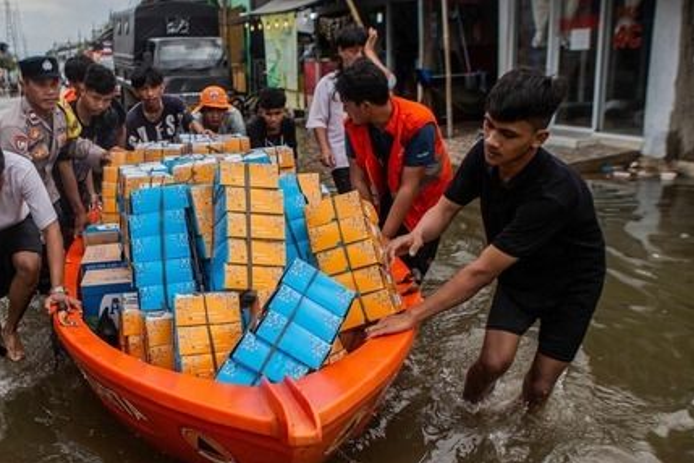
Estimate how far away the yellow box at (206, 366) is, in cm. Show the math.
Edge pixels: (179, 361), (227, 357)
Real span ≈ 20.8 cm
Span in pixels = √((227 - 179)² + (361 - 357)²) = 48 px
Focal length ≈ 680 px
Depth = focal length × real span / span in pixels = 680 × 20.8 / 48 = 294.7 cm
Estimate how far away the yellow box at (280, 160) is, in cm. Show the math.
Edge pixels: (263, 148), (297, 169)
Real span ≈ 28.2 cm
Span in pixels = √((297 - 263)² + (169 - 148)²) = 40 px
Depth = focal length × real span / span in pixels = 680 × 28.2 / 40 = 479.4 cm
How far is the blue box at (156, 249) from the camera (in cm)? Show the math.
Edge pixels: (130, 251), (190, 243)
Real span ≈ 30.6 cm
Span in pixels = √((190 - 130)² + (251 - 243)²) = 61 px
Depth = focal length × real span / span in pixels = 680 × 30.6 / 61 = 341.1 cm
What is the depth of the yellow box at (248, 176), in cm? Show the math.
Edge pixels: (218, 172), (278, 177)
Real span ≈ 30.5 cm
Span in pixels = √((278 - 218)² + (177 - 172)²) = 60 px
Depth = focal length × real span / span in pixels = 680 × 30.5 / 60 = 345.7 cm
